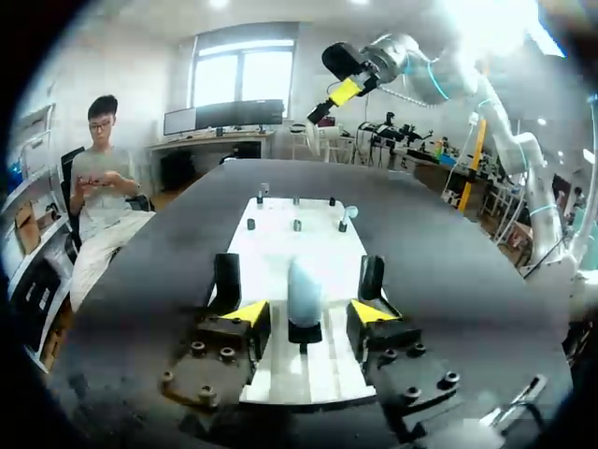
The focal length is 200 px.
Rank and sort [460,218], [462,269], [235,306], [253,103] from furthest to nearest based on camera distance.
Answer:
[253,103]
[460,218]
[462,269]
[235,306]

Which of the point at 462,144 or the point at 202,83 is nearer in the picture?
the point at 202,83

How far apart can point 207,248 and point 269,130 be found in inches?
91.25

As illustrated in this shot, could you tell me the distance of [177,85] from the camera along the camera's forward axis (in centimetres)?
184.7

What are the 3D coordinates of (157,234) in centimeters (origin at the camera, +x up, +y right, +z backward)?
(-0.8, -22.1, -22.8)

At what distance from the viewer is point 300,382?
0.097m

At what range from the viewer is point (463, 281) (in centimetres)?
18.7

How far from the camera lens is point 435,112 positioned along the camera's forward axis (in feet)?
6.925

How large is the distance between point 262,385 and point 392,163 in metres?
1.989

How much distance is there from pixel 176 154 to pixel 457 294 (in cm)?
314.8

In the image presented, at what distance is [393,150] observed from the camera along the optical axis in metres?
1.622

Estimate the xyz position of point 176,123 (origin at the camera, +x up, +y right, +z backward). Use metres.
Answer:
(1.402, -1.757, -1.915)

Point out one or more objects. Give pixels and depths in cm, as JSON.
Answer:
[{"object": "case", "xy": [305, 291], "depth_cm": 10.5}]

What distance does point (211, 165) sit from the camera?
2471 mm

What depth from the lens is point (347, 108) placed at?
2.240 meters

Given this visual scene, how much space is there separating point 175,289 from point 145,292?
0.038 meters

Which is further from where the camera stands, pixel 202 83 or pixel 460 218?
pixel 202 83

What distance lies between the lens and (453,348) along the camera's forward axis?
0.373 ft
